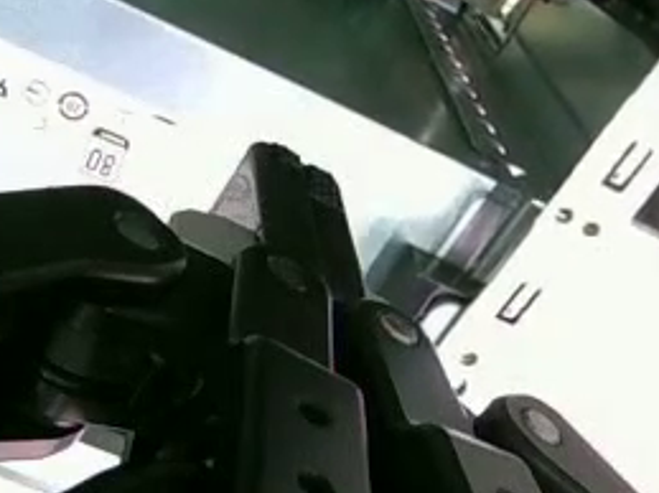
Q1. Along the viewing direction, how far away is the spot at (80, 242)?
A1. 10.6 cm

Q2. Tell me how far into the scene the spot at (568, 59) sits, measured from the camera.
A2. 27.2 cm

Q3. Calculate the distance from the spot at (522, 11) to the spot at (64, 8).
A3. 16.0 cm

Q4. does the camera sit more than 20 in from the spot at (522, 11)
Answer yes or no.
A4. no

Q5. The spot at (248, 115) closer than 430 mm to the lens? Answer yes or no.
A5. yes

